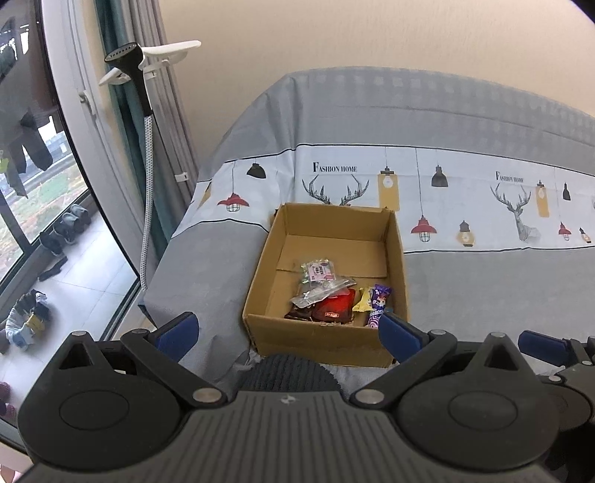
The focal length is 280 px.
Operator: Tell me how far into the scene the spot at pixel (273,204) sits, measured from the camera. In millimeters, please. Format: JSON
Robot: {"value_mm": 720}
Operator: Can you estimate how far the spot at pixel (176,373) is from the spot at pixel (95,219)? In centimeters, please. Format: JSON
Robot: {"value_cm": 268.6}
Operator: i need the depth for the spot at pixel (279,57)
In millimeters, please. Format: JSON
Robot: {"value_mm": 823}
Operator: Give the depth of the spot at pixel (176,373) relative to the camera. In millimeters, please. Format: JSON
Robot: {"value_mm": 68}
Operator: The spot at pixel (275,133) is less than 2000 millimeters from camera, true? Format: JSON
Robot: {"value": true}
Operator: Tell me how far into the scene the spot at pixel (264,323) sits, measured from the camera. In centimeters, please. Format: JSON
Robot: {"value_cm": 45.2}
